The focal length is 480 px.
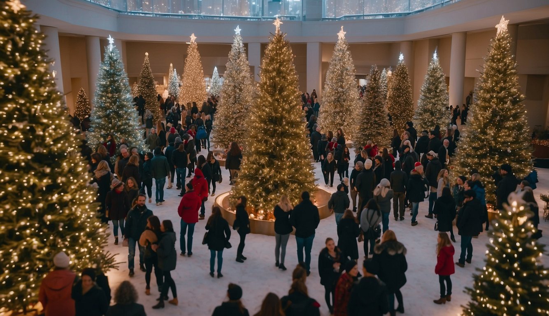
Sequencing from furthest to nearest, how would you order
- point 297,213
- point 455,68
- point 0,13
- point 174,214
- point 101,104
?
point 455,68 → point 101,104 → point 174,214 → point 297,213 → point 0,13

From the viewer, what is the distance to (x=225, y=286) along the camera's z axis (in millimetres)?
8086

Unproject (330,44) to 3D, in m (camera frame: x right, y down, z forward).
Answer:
(4.44, -9.06, 37.94)

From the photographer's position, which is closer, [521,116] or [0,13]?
[0,13]

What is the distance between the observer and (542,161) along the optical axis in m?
18.5

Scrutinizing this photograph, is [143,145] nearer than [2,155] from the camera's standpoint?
No

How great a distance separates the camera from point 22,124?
593 cm

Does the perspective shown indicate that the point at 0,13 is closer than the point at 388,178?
Yes

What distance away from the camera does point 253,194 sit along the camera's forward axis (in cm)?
1098

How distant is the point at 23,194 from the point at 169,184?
8.45m

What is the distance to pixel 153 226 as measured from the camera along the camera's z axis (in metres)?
7.31

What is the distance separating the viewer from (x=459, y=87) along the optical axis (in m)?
26.3

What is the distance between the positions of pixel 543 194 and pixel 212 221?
10.8 meters

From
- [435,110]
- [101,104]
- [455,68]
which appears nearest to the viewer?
[101,104]

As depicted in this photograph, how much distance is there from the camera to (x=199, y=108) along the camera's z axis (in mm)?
28344

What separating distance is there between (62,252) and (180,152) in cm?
762

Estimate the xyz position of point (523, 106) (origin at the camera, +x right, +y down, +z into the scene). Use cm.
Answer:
(637, -131, 1221)

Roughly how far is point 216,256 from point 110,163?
17.9 ft

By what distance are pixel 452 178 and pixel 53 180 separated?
32.4 ft

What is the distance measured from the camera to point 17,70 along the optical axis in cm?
586

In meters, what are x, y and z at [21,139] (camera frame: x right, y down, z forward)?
(-3.17, -0.23, 5.96)

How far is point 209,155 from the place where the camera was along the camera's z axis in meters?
12.5

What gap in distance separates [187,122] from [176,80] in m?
14.8
